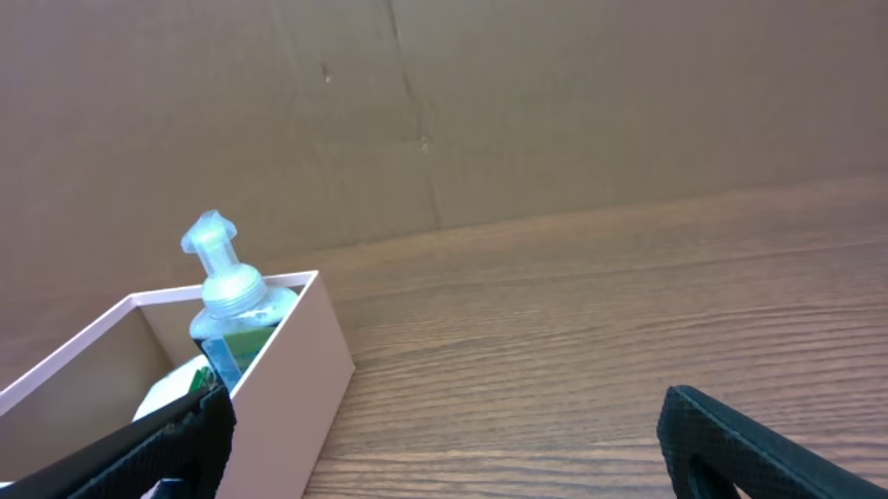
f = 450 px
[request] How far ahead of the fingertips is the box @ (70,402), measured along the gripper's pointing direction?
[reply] The box @ (70,402) is 7.3 in ahead.
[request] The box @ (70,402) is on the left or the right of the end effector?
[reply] Pretty sure it's left.
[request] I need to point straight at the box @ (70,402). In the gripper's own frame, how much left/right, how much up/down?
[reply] The gripper should go 11.1 in left and 7.0 in down.
